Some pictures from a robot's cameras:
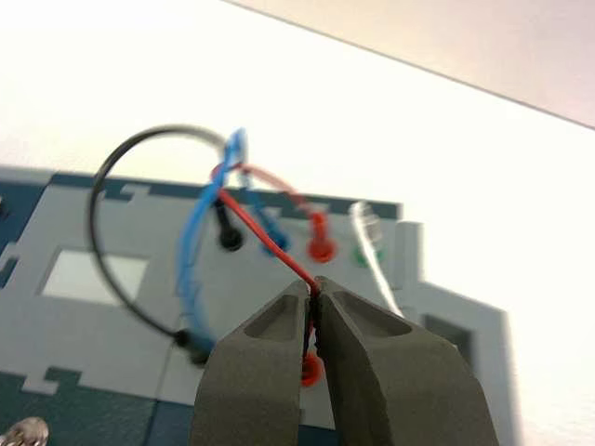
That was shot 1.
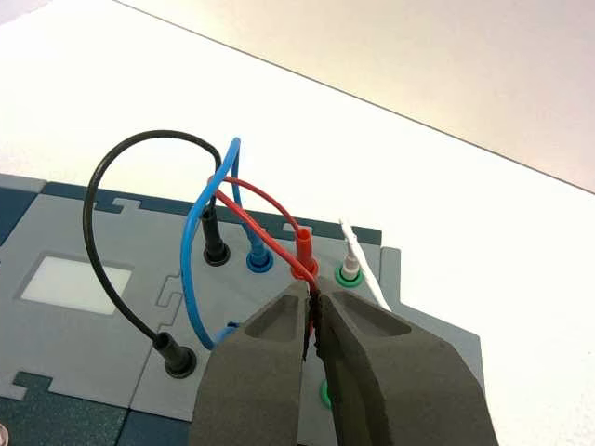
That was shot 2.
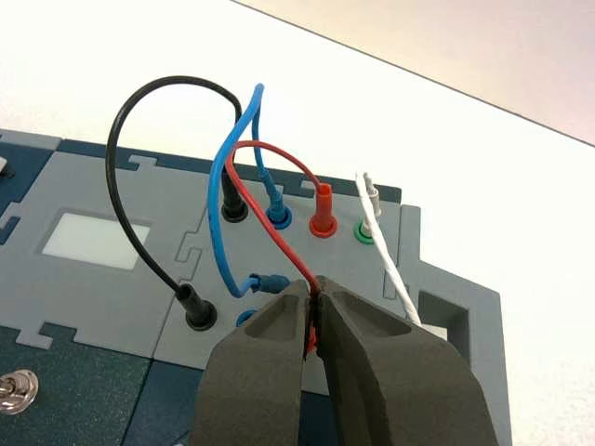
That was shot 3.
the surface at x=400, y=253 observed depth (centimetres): 19.0
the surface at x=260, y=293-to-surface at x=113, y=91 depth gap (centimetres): 19.6
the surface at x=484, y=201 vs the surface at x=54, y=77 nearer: surface at x=484, y=201
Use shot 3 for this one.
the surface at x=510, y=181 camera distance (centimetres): 31.8
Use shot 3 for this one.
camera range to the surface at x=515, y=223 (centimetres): 29.8
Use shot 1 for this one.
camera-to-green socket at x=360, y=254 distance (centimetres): 19.1
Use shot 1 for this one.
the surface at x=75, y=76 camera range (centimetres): 39.3
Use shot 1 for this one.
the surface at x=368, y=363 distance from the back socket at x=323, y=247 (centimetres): 11.5
